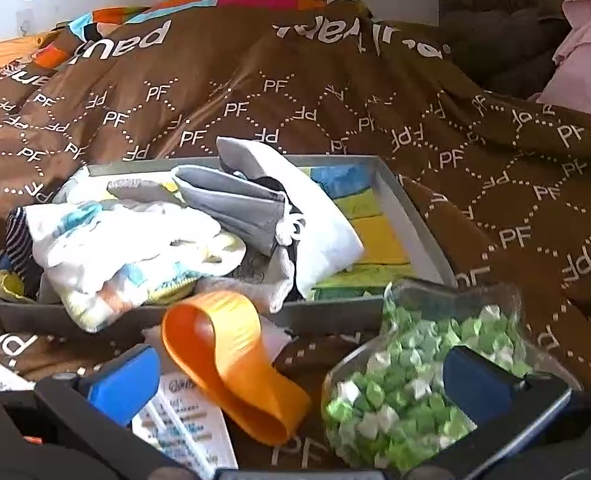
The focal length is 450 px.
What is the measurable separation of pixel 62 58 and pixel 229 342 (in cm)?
90.1

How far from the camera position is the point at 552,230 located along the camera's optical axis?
36.8cm

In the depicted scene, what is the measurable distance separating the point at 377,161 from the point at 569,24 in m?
0.412

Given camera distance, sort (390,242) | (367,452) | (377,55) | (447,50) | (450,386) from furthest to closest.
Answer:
(447,50) → (377,55) → (390,242) → (367,452) → (450,386)

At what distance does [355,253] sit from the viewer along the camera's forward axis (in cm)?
37.6

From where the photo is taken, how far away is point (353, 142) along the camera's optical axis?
562 mm

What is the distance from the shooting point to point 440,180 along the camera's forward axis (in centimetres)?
49.8

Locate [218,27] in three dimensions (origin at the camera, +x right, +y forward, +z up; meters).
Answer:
(-0.134, 0.697, 0.367)

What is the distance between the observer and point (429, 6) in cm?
105.5

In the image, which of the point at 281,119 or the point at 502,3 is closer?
the point at 281,119

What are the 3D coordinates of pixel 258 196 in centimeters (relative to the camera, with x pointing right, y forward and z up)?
(-2.6, 31.2, 3.1)

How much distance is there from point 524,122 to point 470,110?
100mm

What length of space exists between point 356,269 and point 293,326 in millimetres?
107

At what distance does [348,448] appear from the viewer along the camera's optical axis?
0.220 m

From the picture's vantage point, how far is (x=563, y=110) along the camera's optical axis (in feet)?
1.478

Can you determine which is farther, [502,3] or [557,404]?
[502,3]

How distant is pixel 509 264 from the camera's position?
1.027 ft

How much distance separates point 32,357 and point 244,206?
189 millimetres

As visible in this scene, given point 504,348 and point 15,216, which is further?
point 15,216

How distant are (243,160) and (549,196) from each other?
310 millimetres

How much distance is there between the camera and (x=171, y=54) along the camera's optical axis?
0.663 meters

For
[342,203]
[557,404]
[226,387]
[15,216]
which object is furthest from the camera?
[342,203]

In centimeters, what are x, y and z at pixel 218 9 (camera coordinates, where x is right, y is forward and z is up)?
(-14.1, 72.2, 42.0)
